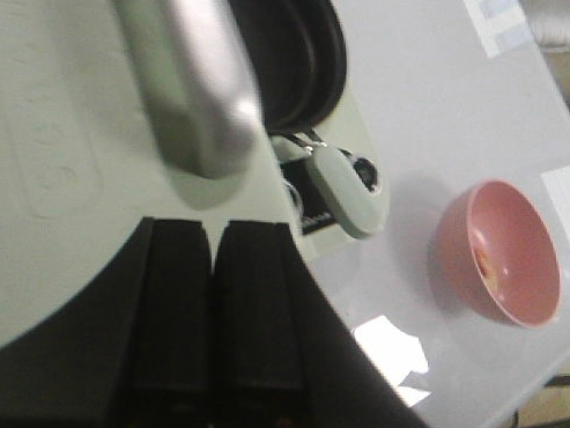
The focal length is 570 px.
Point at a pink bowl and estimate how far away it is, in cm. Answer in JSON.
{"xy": [494, 242], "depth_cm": 55.9}
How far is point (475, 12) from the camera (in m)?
0.775
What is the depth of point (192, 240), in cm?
10.4
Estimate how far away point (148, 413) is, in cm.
7.2
